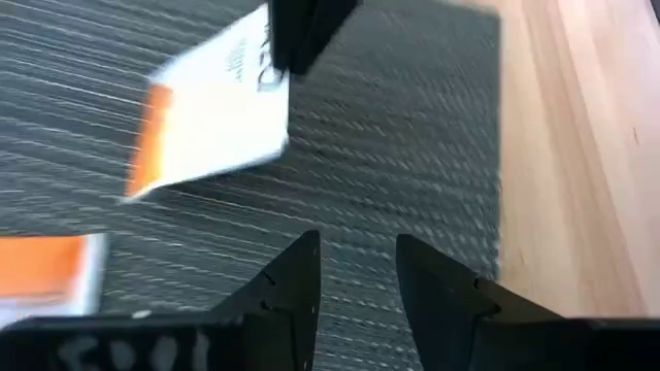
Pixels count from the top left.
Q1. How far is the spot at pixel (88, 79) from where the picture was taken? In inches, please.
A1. That's 5.8 in.

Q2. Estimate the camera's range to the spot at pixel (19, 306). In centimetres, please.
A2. The camera is 11.3 cm from the spot at pixel (19, 306).

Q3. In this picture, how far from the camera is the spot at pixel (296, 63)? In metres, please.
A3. Depth: 0.097 m.

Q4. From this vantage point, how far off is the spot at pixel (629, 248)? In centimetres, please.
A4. The depth is 16.0 cm.

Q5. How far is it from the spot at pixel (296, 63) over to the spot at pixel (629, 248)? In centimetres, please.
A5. ~17.9 cm

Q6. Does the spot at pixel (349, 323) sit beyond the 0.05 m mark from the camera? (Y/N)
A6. Y

